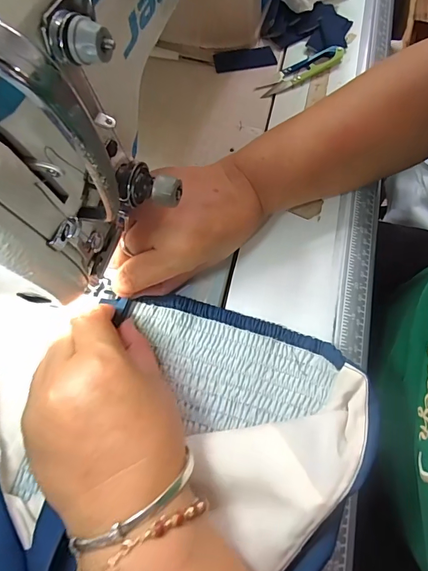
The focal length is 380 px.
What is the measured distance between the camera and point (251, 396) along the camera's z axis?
28.3cm

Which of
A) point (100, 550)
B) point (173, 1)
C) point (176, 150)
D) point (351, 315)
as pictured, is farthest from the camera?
point (176, 150)

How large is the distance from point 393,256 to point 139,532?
1.252 feet

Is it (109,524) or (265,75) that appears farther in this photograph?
(265,75)

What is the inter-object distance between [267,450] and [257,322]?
8.3cm

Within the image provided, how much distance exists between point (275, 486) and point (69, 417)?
0.12m

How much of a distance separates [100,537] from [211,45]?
0.40 meters

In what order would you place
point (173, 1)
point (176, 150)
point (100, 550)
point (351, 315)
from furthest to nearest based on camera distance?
1. point (176, 150)
2. point (351, 315)
3. point (100, 550)
4. point (173, 1)

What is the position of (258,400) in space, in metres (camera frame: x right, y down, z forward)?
(0.034, 0.076, 0.282)

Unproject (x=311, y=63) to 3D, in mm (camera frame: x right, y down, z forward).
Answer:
(102, -233, 357)

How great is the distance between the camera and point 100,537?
0.22 metres

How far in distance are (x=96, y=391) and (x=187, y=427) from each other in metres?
0.09

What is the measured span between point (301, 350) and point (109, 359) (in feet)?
0.43

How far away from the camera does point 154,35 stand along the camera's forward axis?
185mm

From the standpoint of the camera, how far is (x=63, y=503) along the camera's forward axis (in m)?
0.23

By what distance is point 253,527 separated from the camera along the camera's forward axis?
24.7 cm

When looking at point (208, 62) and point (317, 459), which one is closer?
point (317, 459)

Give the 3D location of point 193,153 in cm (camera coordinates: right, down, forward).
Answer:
(-1.7, -12.4, 34.9)

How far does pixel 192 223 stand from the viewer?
0.26 m

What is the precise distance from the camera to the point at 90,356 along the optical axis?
22.9 centimetres

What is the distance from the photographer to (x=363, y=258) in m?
0.31

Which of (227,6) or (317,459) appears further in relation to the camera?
(227,6)

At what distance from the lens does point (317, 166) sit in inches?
10.63
